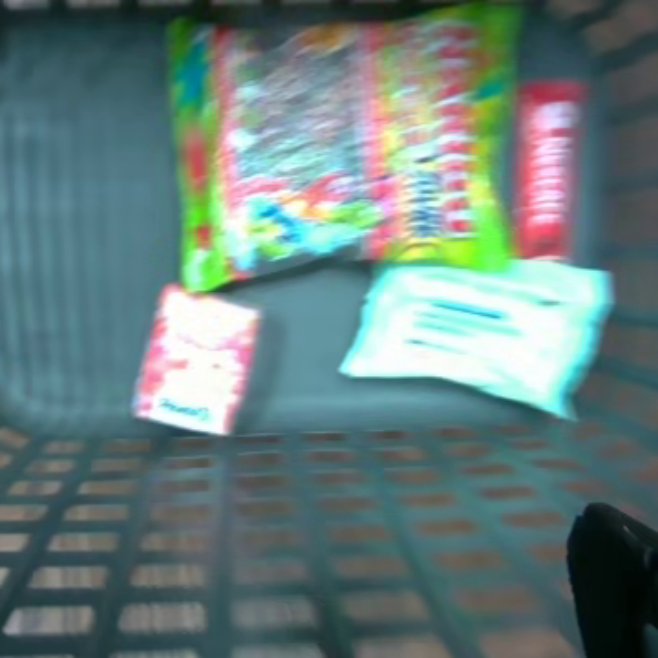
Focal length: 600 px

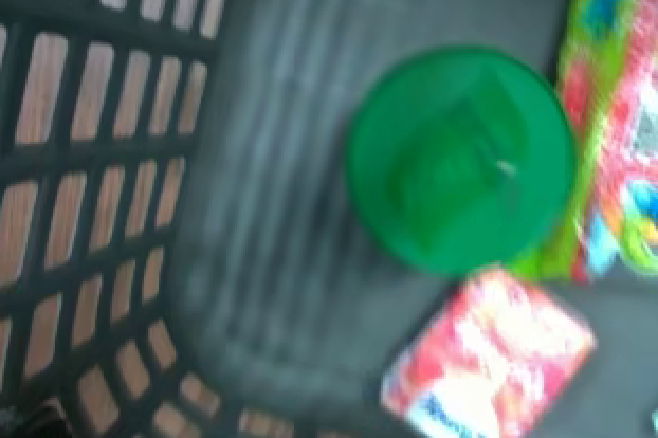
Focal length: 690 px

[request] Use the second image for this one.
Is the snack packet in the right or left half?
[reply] right
